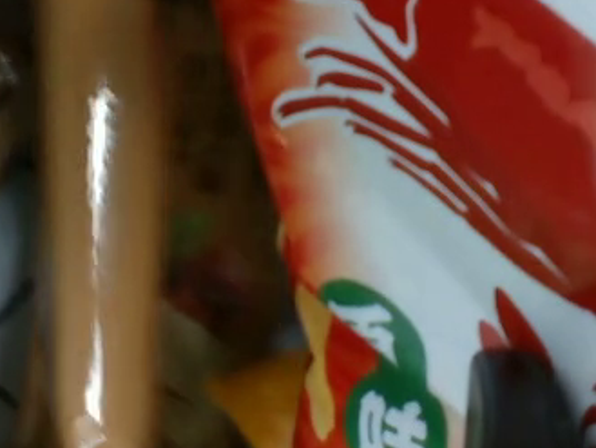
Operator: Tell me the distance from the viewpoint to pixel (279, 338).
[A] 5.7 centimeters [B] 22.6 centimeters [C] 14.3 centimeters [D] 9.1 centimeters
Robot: B
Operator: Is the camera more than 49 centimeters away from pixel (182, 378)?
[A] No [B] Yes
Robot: A
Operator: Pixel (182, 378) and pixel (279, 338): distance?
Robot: 2.2 centimeters
